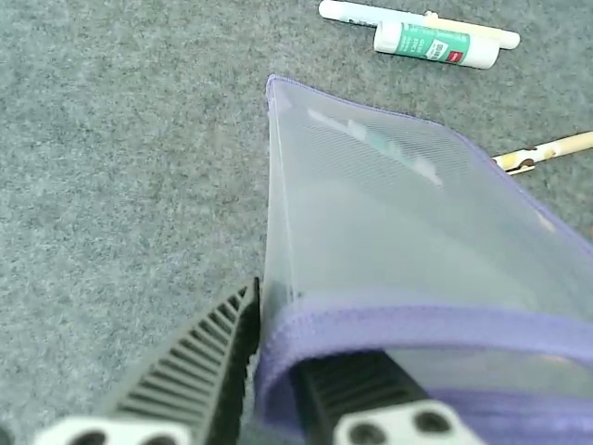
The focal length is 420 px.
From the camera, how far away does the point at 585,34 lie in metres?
0.309

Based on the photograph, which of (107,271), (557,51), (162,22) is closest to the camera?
(107,271)

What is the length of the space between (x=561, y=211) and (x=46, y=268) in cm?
32.5

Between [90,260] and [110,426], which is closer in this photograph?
[110,426]

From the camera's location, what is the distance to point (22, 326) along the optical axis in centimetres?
23.0

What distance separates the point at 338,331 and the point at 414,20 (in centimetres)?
25.3

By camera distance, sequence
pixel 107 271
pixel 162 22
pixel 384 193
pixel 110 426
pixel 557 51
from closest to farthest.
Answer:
1. pixel 110 426
2. pixel 384 193
3. pixel 107 271
4. pixel 162 22
5. pixel 557 51

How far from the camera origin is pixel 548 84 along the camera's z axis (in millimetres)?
298

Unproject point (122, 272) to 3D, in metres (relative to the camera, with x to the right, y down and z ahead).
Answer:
(-0.099, 0.028, 0.242)

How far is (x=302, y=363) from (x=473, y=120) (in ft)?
0.812

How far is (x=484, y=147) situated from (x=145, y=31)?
23.4cm

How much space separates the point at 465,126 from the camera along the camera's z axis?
0.933 feet

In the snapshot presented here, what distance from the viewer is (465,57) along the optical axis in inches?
10.97

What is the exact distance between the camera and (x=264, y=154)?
0.864 ft

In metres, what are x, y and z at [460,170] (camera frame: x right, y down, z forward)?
(0.099, -0.032, 0.253)

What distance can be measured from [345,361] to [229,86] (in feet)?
0.711

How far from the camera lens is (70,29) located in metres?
0.264

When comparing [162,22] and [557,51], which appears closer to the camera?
[162,22]

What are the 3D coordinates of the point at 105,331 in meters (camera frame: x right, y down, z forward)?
(-0.106, 0.060, 0.235)

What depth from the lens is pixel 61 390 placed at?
0.742ft

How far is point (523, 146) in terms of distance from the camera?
28.8 cm

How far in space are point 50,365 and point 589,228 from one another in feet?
1.133

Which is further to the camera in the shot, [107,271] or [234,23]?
[234,23]
